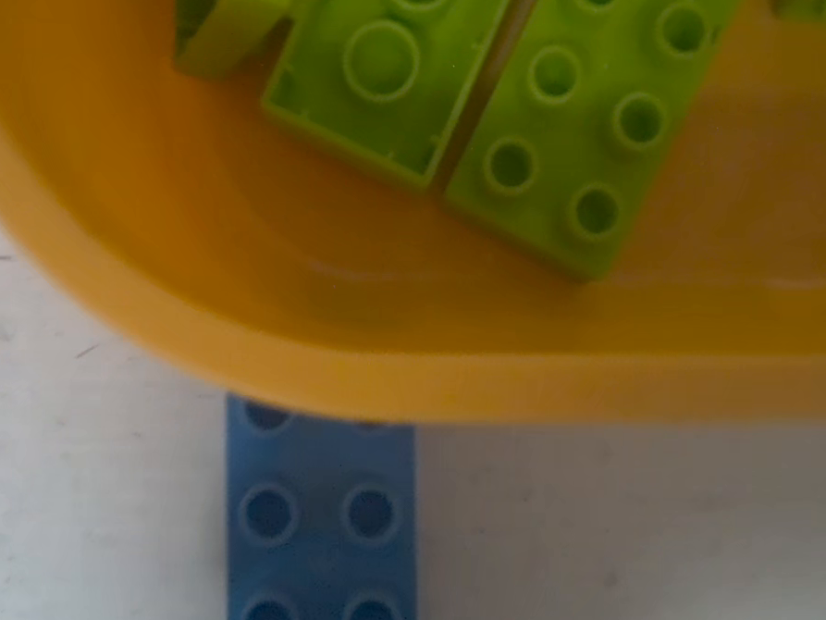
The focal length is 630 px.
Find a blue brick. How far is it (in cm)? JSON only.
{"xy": [322, 586], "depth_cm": 10.1}
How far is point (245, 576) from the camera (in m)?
0.10
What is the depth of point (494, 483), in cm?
12.1
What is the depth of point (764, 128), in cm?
11.9
